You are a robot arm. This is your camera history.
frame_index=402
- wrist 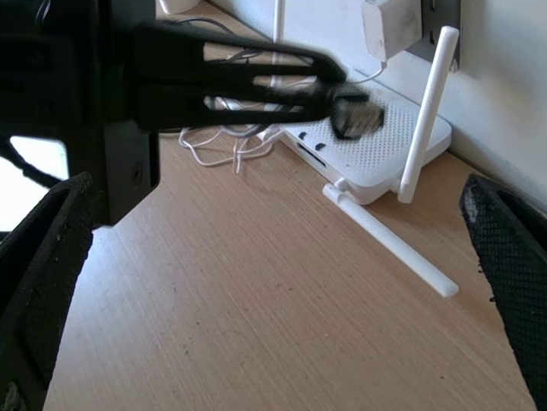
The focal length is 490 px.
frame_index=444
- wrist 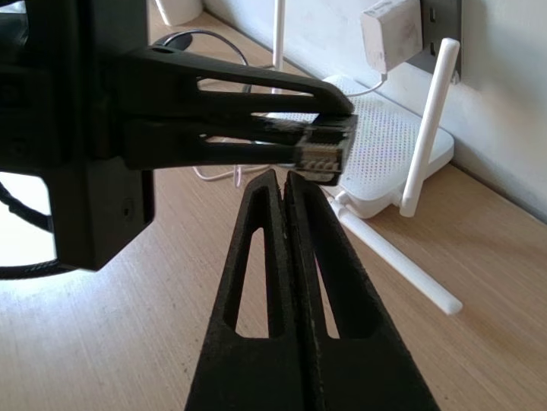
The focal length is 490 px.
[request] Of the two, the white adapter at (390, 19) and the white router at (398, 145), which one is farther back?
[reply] The white router is farther.
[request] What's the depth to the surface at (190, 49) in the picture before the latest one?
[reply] About 162 millimetres from the camera.
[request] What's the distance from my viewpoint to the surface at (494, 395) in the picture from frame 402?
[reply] About 363 millimetres.
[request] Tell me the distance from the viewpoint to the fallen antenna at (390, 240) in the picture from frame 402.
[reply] The depth is 445 millimetres.
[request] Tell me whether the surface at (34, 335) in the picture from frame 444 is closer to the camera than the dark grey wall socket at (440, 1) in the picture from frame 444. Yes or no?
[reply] no
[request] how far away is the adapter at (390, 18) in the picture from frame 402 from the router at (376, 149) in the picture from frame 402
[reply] Around 127 millimetres, point to point.
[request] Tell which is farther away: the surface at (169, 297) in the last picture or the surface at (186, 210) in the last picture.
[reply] Looks like the surface at (186, 210) in the last picture.
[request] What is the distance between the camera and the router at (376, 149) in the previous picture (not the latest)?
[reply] Around 505 millimetres.
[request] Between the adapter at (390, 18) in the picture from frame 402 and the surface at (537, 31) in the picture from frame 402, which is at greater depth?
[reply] The adapter at (390, 18) in the picture from frame 402 is deeper.
